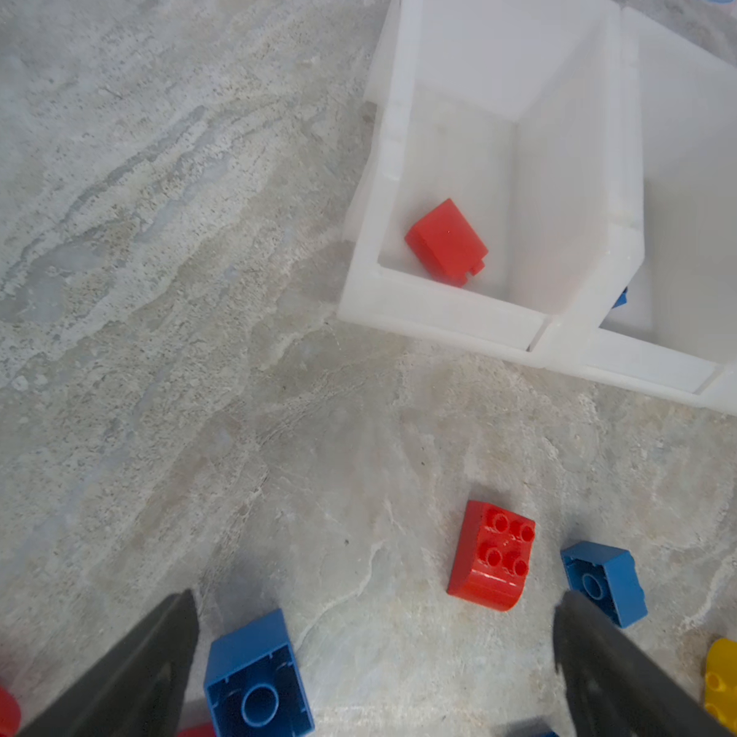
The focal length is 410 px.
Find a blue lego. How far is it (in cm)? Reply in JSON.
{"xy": [258, 704], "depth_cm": 15.3}
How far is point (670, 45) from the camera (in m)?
0.231
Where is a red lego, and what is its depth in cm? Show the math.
Location: (488, 577)
Opposite edges: (457, 548), (528, 565)
Size in pixels = √((528 − 457)² + (565 − 548)²) = 73 px
True size ≈ 3.6 cm
Depth = focal length × true size / size in pixels = 410 × 3.6 / 73 = 20.2 cm
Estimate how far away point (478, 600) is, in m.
0.214
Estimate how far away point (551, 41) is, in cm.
23.5
